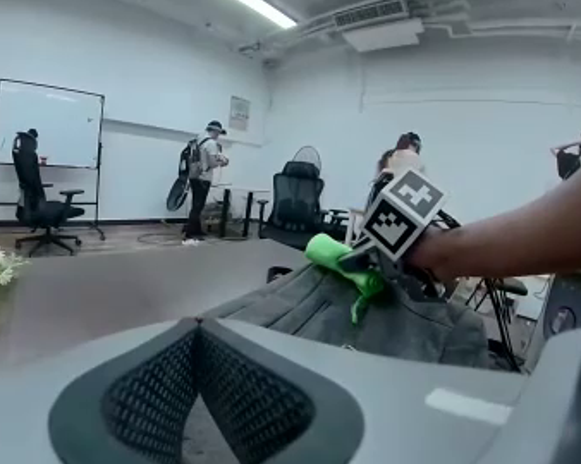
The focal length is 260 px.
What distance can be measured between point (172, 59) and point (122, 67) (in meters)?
0.744

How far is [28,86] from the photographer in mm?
1374

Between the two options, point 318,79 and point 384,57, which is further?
point 318,79

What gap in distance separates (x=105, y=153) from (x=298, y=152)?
278.0cm

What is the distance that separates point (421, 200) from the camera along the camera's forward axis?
301 millimetres

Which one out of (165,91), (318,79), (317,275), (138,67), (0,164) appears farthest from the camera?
(318,79)

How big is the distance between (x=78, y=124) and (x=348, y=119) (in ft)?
11.432

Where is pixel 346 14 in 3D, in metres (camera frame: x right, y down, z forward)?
(0.828, -2.382, 2.489)

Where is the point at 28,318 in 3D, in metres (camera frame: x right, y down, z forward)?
(-0.342, 0.141, 0.233)

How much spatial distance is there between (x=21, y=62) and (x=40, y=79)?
300 millimetres

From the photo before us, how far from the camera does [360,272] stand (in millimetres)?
428

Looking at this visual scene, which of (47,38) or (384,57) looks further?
(384,57)

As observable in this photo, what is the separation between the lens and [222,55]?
3358mm

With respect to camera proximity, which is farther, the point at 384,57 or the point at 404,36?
the point at 384,57

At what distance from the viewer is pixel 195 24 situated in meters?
2.738

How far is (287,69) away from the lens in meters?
4.004

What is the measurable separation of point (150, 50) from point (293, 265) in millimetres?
3414

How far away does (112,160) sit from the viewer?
256.6cm

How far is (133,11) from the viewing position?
6.968 ft

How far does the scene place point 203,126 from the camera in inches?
135.21

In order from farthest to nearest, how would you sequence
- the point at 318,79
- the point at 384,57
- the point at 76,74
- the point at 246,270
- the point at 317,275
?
the point at 318,79 > the point at 384,57 > the point at 76,74 > the point at 246,270 > the point at 317,275

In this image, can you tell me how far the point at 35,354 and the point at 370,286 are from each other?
18.50 inches

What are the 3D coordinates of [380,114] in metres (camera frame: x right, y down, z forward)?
(1.260, -1.485, 3.353)
